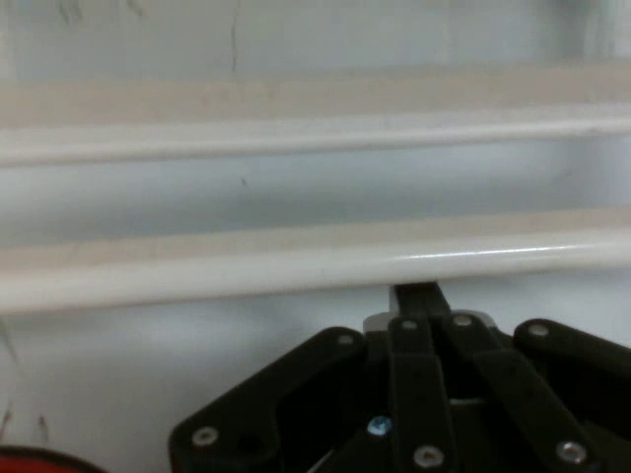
[request] Give me the depth of the pale bar handle at pixel <296, 261>.
[reply] Approximately 16.1cm.
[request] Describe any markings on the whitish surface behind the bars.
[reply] It has a few dark scuffs and thin streaks.
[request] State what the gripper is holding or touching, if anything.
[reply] Its fingertips appear to be up against the lower pale bar.
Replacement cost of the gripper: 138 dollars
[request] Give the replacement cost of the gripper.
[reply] 138 dollars
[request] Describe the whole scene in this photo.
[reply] Two long, pale bars run across the view in front of a whitish surface. A black gripper with metal screws reaches up from the bottom to the lower bar. Part of a red object with a dark rim shows in the bottom-left corner.
